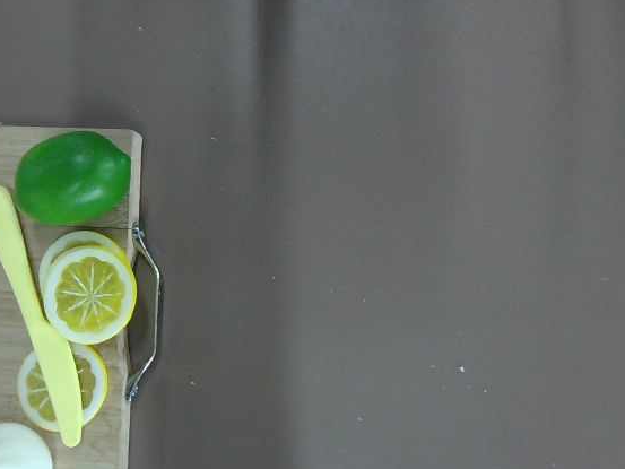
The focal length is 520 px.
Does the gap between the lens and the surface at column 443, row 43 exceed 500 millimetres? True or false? False.
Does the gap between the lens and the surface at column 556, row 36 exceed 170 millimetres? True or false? True.
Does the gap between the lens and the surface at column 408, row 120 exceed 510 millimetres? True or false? False.
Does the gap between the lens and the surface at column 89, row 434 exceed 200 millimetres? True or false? True.
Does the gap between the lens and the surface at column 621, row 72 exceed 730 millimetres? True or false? False.
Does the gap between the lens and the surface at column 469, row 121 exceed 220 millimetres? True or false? True.
